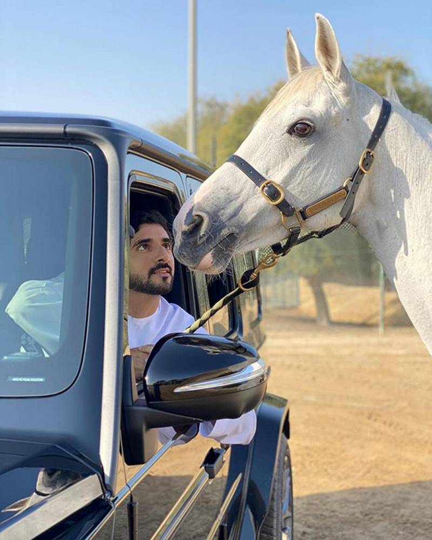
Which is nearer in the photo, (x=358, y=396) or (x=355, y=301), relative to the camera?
(x=358, y=396)

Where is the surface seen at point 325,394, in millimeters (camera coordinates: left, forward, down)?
(-1451, 8312, 1652)

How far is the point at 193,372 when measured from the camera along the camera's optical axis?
4.81ft

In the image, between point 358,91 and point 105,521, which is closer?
point 105,521

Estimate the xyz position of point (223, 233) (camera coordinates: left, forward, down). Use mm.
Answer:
(-27, 2344, -138)

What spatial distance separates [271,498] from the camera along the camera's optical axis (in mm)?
2992

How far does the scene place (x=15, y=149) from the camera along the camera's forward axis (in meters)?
1.73

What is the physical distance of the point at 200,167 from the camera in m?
3.06

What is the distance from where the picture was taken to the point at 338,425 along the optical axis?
677cm

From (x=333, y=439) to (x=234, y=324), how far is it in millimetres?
3474

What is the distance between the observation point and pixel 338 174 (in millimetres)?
2449

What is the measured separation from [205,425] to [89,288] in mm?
636

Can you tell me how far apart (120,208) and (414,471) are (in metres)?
4.55

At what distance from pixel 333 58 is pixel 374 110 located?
26 centimetres

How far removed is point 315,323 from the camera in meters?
15.8

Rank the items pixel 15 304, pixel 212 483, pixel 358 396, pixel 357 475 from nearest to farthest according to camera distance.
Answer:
pixel 15 304, pixel 212 483, pixel 357 475, pixel 358 396

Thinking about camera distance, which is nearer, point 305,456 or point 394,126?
point 394,126

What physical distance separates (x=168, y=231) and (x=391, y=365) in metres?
8.31

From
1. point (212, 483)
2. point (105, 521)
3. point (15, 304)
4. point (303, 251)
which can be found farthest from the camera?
point (303, 251)

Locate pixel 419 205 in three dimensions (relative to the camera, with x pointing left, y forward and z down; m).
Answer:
(-0.78, 2.40, -0.25)

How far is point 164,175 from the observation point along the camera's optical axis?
2289mm

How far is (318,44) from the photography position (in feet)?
7.91

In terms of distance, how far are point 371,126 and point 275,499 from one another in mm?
1796
